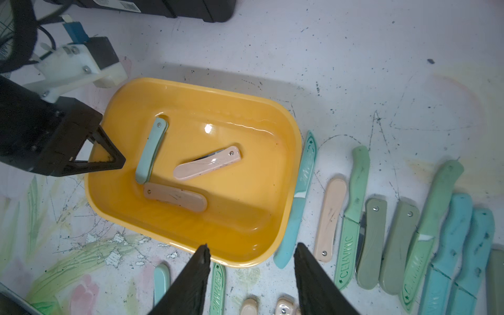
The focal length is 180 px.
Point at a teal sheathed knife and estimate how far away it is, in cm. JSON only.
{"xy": [302, 188], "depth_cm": 23.2}
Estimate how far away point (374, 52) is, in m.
0.237
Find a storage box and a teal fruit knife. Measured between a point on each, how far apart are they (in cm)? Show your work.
Storage box: at (246, 210), depth ~ 24.4 cm
Teal fruit knife: at (151, 149), depth ~ 26.7 cm
Gap across the image ~ 16.3 cm
Depth gap = 26.7 - 24.4 = 2.3 cm
Total distance = sqrt(gap across the image**2 + depth gap**2) = sqrt(16.3**2 + 2.3**2) = 16.5 cm
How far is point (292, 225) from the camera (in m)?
0.228
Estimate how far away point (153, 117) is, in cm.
27.4
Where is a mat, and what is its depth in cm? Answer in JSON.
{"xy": [355, 68], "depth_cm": 23.9}
